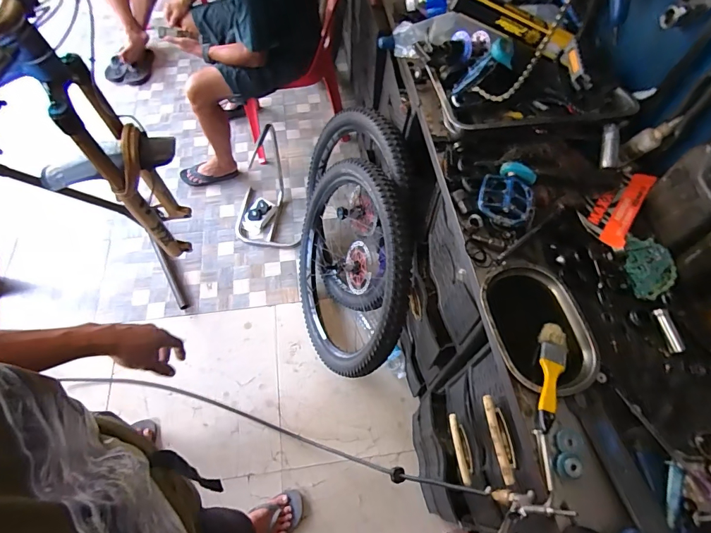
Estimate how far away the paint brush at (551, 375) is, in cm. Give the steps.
Edges: (548, 322), (548, 431)
Physical span across the view ≈ 16.2 cm
Span in pixels = 431 - 322 = 109 px
Focal length ≈ 400 px
Distance = focal length × physical span / span in pixels = 400 × 16.2 / 109 = 59.4 cm
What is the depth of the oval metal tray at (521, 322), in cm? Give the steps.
Edges: (506, 262), (566, 396)
Physical span across the view ≈ 23.7 cm
Span in pixels = √((566 - 506)² + (396 - 262)²) = 147 px
Distance = focal length × physical span / span in pixels = 400 × 23.7 / 147 = 64.5 cm
